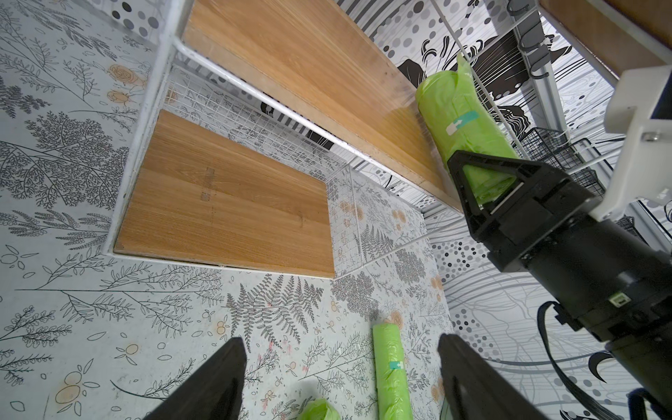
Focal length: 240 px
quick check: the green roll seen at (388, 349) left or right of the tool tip For the green roll seen at (388, 349), it's right.
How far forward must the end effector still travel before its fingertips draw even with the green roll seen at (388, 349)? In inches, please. About 7.9in.
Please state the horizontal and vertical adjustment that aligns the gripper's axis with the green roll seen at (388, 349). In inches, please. Move 3.3in to the right and 11.6in down.
